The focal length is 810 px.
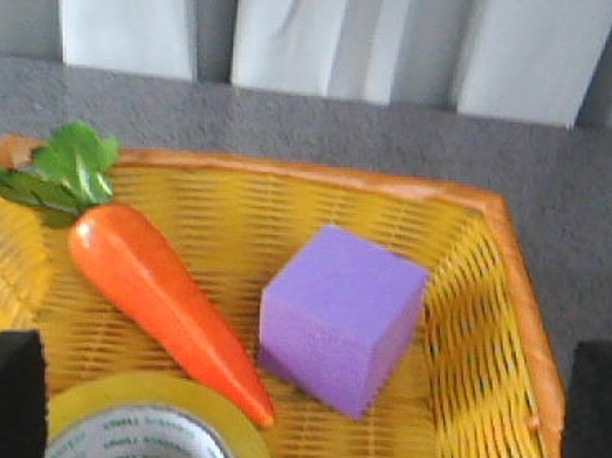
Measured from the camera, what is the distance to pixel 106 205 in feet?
1.359

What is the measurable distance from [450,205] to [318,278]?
110 mm

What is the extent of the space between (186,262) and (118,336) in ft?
0.188

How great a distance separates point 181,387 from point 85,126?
173mm

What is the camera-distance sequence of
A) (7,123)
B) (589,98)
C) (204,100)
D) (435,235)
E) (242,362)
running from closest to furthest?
1. (242,362)
2. (435,235)
3. (7,123)
4. (204,100)
5. (589,98)

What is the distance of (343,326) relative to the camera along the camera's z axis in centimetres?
37.4

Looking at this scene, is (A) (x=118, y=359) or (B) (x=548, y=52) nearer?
(A) (x=118, y=359)

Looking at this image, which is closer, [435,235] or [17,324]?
[17,324]

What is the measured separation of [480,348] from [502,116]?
0.937 feet

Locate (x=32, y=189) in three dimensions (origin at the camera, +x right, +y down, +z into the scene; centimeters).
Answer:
(-14.0, -2.0, 41.9)

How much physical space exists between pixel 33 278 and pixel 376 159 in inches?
10.13

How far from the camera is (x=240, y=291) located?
45.6 centimetres

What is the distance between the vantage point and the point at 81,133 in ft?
1.473

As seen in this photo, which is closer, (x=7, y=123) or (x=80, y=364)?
(x=80, y=364)

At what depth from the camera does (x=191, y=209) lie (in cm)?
45.6

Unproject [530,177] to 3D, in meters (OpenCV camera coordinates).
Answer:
(0.163, -0.037, 0.592)

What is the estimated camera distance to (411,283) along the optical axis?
1.304ft

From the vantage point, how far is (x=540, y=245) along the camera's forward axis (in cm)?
53.8

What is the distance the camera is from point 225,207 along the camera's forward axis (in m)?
0.458

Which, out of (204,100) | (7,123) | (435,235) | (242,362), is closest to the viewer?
(242,362)

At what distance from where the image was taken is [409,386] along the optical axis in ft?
1.414

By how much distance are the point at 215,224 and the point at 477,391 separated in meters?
0.168

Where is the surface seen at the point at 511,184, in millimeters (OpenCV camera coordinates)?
(147, -32, 582)
